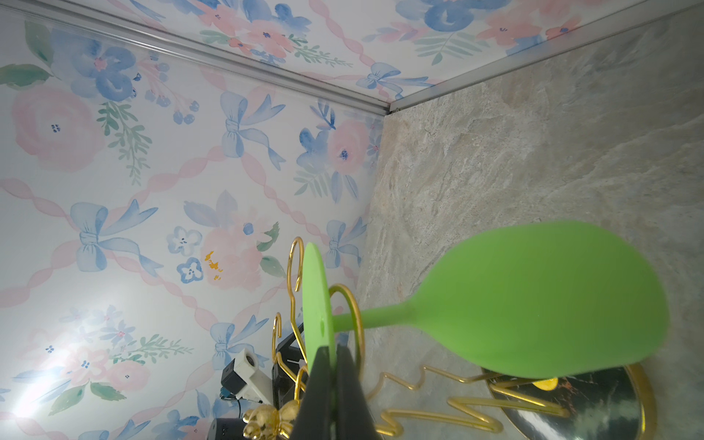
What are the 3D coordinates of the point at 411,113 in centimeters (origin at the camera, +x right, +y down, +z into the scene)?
(18.1, -23.1, 56.8)

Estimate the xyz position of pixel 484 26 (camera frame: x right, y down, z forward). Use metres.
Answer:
(0.205, -0.245, 0.332)

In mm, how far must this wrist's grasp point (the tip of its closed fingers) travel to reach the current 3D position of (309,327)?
40

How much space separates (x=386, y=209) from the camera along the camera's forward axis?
63.5 centimetres

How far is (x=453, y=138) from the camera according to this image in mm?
447

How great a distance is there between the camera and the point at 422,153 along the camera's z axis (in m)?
0.522

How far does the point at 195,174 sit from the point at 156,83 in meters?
0.194

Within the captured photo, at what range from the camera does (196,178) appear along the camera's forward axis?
592mm

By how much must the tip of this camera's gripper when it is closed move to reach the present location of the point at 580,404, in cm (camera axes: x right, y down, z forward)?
(24.6, 12.0, 14.9)

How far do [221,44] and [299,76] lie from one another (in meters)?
0.176

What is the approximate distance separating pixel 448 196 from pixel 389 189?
0.195m

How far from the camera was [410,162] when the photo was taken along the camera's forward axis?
0.559 m

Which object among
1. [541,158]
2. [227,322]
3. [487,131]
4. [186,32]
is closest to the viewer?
[541,158]

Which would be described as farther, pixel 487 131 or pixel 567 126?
pixel 487 131

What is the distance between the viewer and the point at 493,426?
332 millimetres

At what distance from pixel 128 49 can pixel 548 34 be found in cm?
74.1

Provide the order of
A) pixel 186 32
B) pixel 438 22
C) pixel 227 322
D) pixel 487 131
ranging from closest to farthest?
1. pixel 438 22
2. pixel 487 131
3. pixel 186 32
4. pixel 227 322

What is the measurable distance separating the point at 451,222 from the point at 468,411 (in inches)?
10.69

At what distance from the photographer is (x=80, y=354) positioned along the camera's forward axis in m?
0.567

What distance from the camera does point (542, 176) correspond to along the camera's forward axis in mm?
310

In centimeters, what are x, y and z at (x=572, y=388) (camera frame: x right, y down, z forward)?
(24.4, 16.1, 25.0)

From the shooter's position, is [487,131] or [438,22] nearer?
[438,22]

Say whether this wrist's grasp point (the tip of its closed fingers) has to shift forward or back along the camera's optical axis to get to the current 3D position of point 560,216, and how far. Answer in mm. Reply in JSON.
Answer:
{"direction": "forward", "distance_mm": 194}

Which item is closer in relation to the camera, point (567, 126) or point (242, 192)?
point (567, 126)

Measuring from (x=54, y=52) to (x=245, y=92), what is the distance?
1.148 ft

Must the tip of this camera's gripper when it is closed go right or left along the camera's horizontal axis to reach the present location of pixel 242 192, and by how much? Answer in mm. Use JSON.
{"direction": "left", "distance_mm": 231}

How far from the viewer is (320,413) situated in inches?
2.46
